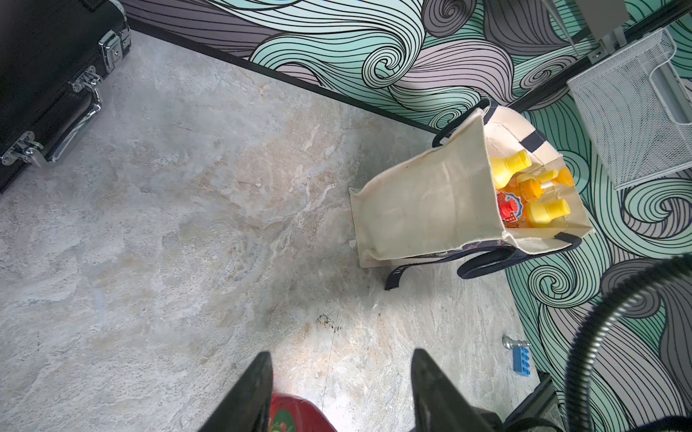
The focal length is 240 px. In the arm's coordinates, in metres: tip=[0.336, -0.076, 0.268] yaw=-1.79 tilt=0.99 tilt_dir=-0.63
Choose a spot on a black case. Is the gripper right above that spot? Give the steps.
Black case: at (63, 39)
Spot straight below the gripper: (230, 339)
Error right in the picture ≈ -0.215 m
Error up in the picture ≈ 0.269 m
Picture right, in the arm's axes = (cos(yaw), sin(yaw)) = (cos(-1.79), sin(-1.79)) = (-0.217, -0.976)
Picture up, in the arm's axes = (-sin(yaw), cos(yaw)) = (0.976, -0.217)
Move = error right × picture right + error up × picture up = -0.215 × (-0.217, -0.976) + 0.269 × (0.976, -0.217) = (0.309, 0.151) m
Goal = tip + move = (0.336, -0.076) + (0.309, 0.151) = (0.645, 0.075) m
Length of the move = √(0.309² + 0.151²) = 0.344 m
Lined up (within 0.02 m)? 0.344 ≥ 0.02, so no
